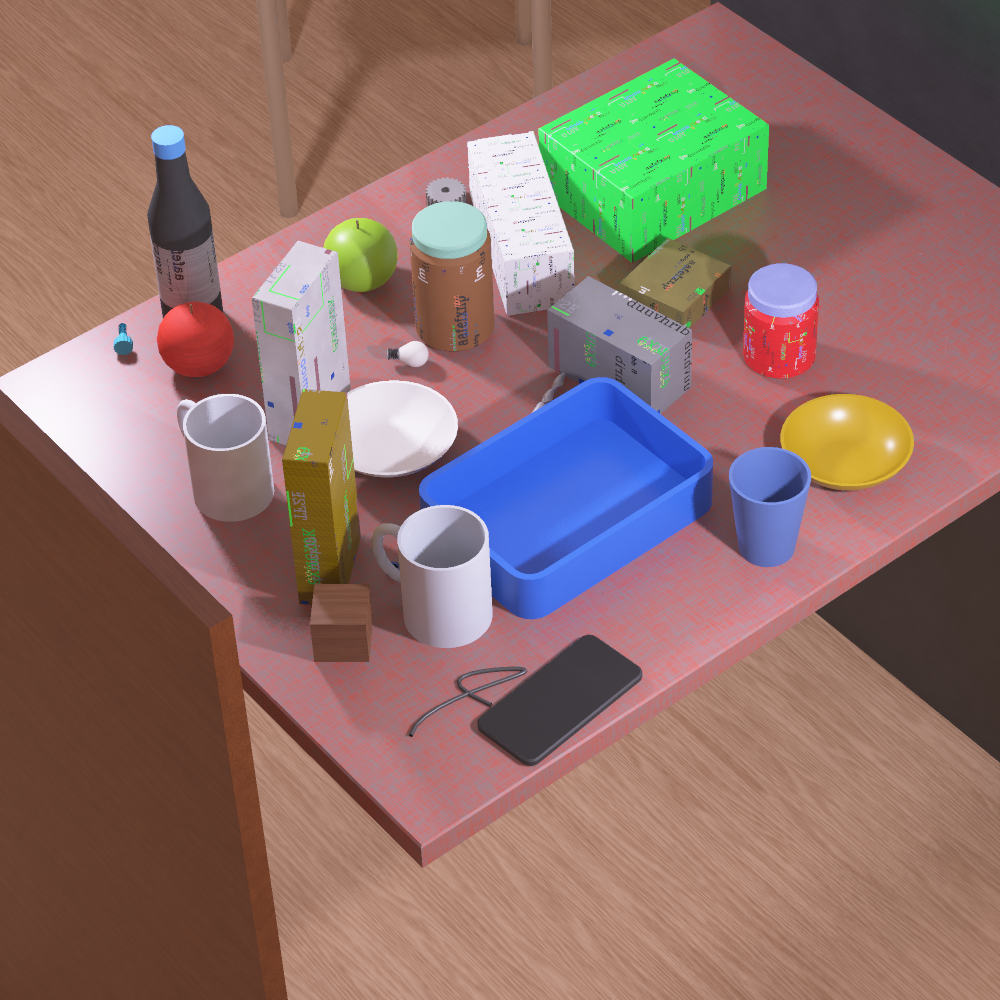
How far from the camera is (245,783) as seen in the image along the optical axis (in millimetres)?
2185

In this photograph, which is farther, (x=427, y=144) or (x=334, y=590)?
(x=427, y=144)

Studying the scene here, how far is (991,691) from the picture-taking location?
3.458 meters

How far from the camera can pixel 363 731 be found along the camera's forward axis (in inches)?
98.60

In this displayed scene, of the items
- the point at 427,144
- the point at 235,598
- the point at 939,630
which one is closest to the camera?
the point at 235,598

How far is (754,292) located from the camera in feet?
9.010

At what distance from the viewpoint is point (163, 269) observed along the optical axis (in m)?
2.808

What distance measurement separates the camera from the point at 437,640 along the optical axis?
2563mm

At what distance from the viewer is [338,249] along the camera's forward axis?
286.5 cm

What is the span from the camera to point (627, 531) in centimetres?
260.4

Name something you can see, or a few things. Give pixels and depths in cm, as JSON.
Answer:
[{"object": "block", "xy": [341, 622], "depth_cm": 252.9}, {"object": "phone", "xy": [559, 700], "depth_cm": 251.1}]

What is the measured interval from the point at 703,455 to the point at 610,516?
10.2cm

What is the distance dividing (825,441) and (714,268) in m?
0.241

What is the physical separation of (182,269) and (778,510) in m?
0.642

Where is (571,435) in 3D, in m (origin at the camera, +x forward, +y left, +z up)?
(2.749, -0.067, 0.061)

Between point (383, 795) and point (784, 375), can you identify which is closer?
point (383, 795)

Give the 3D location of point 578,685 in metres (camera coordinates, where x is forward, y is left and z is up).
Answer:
(2.522, -0.068, -0.160)

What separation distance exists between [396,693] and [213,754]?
1.236 feet
